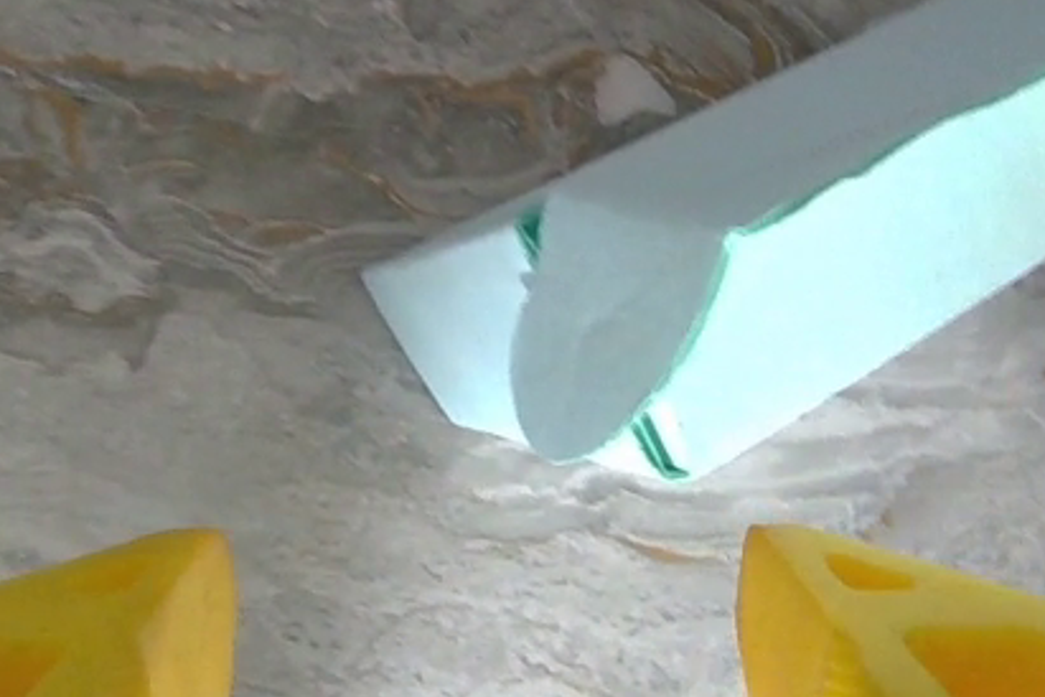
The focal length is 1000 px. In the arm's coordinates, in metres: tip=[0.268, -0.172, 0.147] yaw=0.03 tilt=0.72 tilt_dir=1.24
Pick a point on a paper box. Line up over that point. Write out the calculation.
Paper box: pixel (652, 311)
Spot straight below the gripper: (309, 498)
Gap right in the picture ≈ 0.021 m
Gap up in the picture ≈ 0.026 m
Picture right, in the arm's axes = (cos(yaw), sin(yaw)) = (cos(0.03), sin(0.03)) = (1.000, 0.030)
Picture up, in the arm's axes = (-sin(yaw), cos(yaw)) = (-0.030, 1.000)
Move = gap right × picture right + gap up × picture up = 0.021 × (1.000, 0.030) + 0.026 × (-0.030, 1.000) = (0.020, 0.027) m
New position = tip + move = (0.268, -0.172) + (0.020, 0.027) = (0.288, -0.145) m
Distance to move = √(0.020² + 0.027²) = 0.034 m
Lined up before moving (within 0.02 m)? 0.034 ≥ 0.02, so no
